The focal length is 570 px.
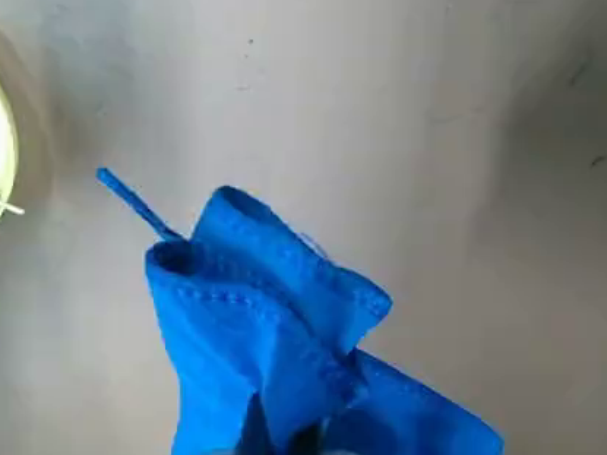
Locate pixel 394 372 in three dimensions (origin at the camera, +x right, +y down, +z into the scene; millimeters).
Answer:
(26, 41, 159)

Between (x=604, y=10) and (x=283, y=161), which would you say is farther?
(x=283, y=161)

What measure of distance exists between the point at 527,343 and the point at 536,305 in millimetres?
33

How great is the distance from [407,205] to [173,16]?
0.186 meters

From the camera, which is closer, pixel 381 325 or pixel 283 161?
pixel 283 161

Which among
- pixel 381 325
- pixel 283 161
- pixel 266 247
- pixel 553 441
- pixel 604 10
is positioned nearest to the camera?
pixel 266 247

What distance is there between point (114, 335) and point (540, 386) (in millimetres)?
328

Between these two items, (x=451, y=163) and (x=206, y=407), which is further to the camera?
(x=451, y=163)

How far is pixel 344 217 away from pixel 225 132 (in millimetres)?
95

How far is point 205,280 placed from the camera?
14.1 centimetres

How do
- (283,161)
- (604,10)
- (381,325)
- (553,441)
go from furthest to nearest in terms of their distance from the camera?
1. (553,441)
2. (381,325)
3. (283,161)
4. (604,10)

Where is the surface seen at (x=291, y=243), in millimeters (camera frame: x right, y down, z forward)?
(-3, 4, 143)

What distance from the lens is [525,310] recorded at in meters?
0.393

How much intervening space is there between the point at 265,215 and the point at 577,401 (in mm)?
373

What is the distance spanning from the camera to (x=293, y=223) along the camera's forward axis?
38.6 cm

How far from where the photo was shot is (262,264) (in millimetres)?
144

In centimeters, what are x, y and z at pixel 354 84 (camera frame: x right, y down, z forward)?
(3.1, -8.7, 34.2)

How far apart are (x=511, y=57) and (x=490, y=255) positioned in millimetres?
129

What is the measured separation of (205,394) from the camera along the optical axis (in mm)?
146

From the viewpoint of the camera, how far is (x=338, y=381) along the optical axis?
0.132 m

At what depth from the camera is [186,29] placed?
1.118ft

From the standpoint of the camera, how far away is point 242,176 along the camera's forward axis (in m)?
0.376

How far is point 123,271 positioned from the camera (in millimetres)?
419
